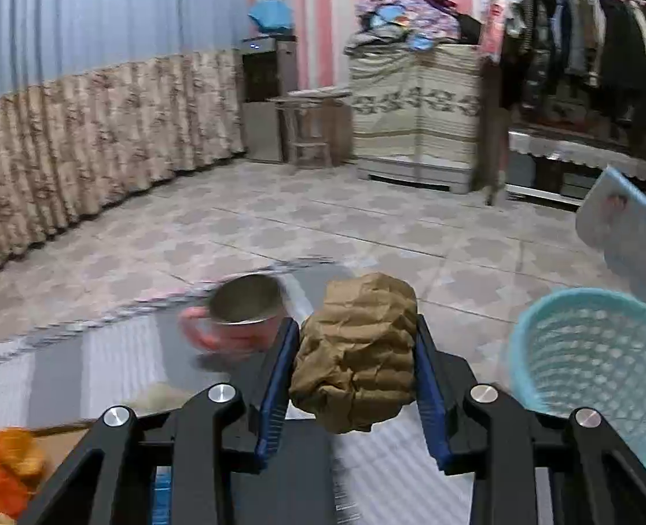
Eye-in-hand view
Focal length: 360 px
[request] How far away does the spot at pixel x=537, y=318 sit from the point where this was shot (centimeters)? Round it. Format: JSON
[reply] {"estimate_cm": 32}
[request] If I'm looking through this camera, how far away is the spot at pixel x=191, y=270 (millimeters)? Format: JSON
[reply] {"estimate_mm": 1424}
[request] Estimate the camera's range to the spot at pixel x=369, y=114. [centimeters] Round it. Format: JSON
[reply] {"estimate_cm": 200}
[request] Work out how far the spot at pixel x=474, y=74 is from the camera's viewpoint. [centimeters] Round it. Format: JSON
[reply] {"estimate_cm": 158}
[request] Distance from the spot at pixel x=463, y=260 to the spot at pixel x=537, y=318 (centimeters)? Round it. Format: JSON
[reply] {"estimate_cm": 107}
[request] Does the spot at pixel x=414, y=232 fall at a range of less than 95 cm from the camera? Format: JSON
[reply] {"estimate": false}
